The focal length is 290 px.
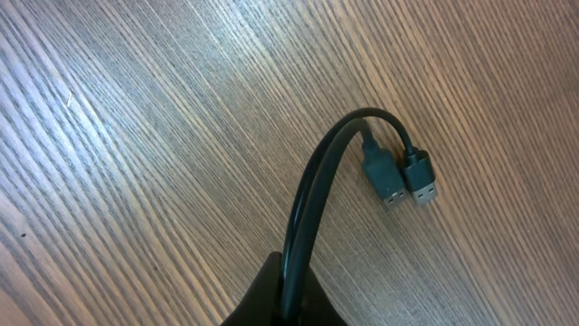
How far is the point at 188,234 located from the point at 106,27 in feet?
0.37

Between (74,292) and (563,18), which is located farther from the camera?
(74,292)

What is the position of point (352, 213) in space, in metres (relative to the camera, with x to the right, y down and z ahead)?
(0.034, 0.027, 0.160)

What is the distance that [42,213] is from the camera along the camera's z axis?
161mm

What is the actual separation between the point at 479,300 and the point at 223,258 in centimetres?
14.9

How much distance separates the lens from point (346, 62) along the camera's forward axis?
5.77 inches

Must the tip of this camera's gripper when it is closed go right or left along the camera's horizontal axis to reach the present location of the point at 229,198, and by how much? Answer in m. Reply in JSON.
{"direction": "left", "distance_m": 0.032}

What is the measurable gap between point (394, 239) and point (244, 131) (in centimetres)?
10.1

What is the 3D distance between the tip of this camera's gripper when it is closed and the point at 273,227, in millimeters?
67

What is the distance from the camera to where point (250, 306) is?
6.1cm

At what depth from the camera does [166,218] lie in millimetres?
161

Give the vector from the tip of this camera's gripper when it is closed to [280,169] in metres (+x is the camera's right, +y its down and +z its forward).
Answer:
(-0.004, -0.031, 0.061)

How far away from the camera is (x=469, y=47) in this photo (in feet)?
0.47

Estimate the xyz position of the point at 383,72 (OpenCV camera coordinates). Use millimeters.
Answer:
(47, -46, 147)

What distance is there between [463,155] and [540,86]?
1.98 inches

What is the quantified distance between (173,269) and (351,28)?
0.528ft

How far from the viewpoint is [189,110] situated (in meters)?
0.15

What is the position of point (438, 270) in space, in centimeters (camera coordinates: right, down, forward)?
(8.4, 6.0, 16.5)

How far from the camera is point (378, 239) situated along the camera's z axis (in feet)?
0.53

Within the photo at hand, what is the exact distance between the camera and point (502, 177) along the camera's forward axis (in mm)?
156

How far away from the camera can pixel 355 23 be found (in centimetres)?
14.3

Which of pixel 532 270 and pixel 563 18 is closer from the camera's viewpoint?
pixel 563 18

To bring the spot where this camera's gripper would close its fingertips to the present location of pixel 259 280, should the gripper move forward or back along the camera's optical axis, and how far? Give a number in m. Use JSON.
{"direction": "back", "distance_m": 0.023}

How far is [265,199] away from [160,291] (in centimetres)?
8.3
